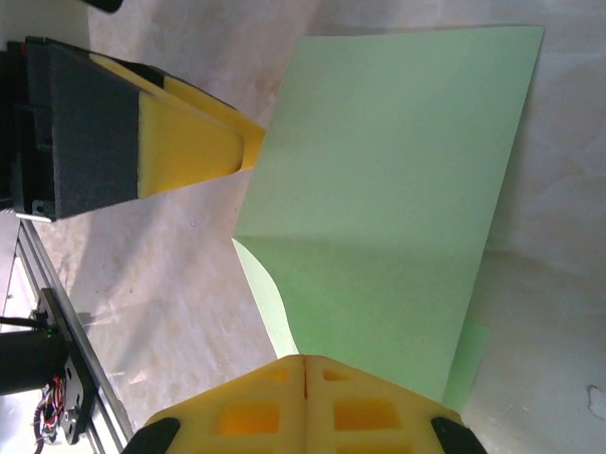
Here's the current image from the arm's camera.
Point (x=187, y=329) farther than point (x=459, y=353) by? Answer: 12.3 cm
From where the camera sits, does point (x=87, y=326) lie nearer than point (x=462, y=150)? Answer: no
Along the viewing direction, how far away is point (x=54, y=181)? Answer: 13.6 cm
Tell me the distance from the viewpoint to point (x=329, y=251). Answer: 15.8 cm
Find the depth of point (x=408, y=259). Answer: 14.4 cm
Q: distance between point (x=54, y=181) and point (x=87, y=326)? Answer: 30.5 cm
